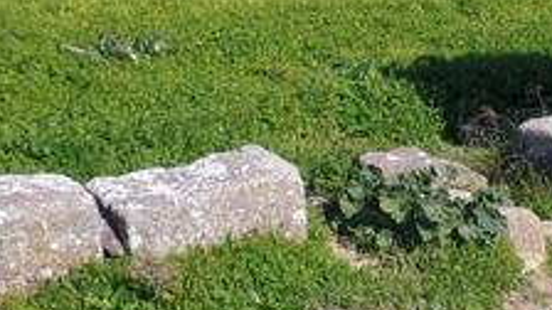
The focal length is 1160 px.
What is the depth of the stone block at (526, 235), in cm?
679.3
